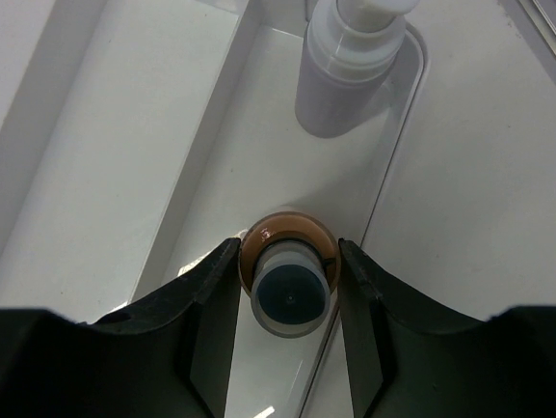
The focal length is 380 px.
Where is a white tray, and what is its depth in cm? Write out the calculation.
Pixel: (177, 144)
Opposite edges: (25, 108), (371, 212)
Span in pixels = √((371 - 25)² + (212 - 108)²) = 361 px
Actual span ≈ 17.2 cm
Depth = focal length · actual span / span in pixels = 380 · 17.2 / 361 = 18.1 cm
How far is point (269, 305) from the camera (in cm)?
10.5
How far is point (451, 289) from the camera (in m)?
0.187
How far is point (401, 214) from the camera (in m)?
0.190
